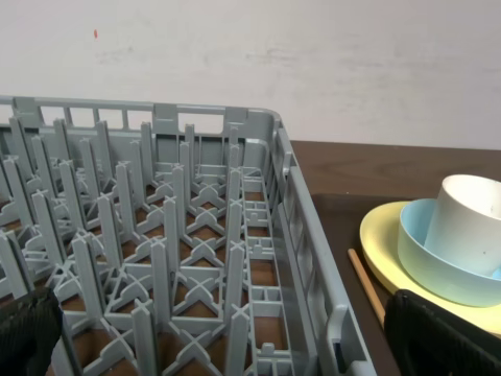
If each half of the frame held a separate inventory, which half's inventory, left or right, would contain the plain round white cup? right
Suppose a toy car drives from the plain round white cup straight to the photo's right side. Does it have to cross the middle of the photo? no
